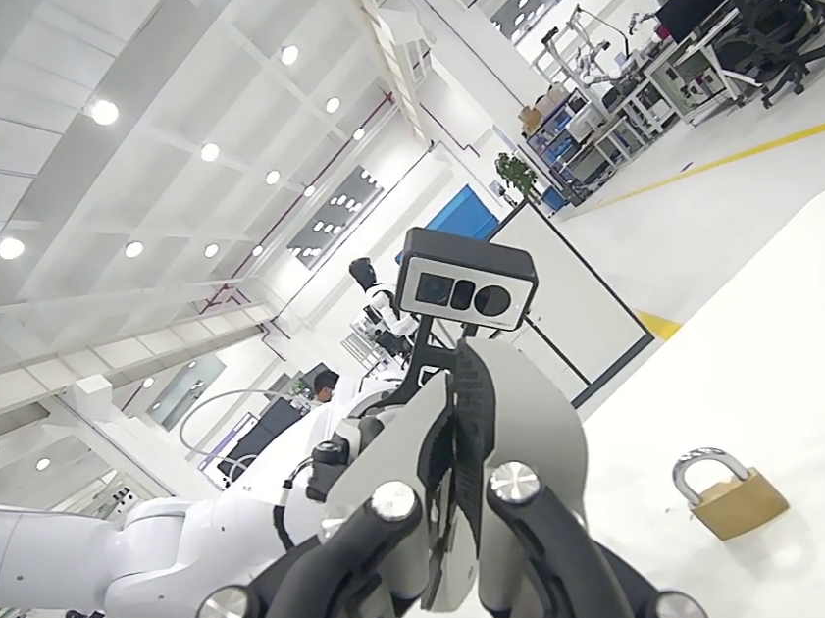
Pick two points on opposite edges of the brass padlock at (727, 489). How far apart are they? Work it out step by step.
Physical span: about 4.2 cm
Opposite edges: (698, 519), (749, 468)
Span in the image = sqrt((749 - 698)^2 + (519 - 468)^2) = 72 px
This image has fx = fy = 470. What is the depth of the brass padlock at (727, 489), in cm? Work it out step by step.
Depth = focal length * physical span / span in the image = 470 * 4.2 / 72 = 27.4 cm
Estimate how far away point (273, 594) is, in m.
0.076
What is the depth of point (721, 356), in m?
0.409
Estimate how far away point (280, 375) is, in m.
5.421
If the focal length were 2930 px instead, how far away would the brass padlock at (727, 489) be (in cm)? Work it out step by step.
Depth = focal length * physical span / span in the image = 2930 * 4.2 / 72 = 170.9 cm
